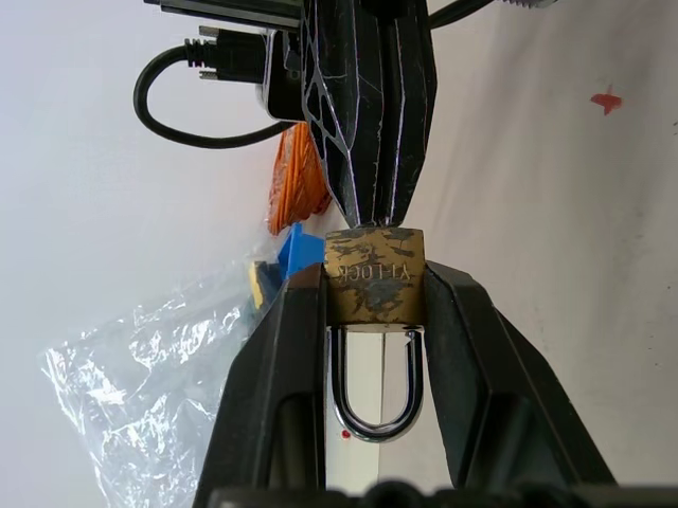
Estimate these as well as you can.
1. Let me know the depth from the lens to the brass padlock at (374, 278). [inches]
Around 3.7 in.
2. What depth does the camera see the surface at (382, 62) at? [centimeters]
About 9.7 cm.
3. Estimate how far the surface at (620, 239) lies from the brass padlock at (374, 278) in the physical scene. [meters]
approx 0.098 m
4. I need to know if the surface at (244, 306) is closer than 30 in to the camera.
yes
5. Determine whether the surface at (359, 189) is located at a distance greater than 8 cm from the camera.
yes
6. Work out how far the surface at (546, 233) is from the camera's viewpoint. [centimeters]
17.3 cm from the camera.
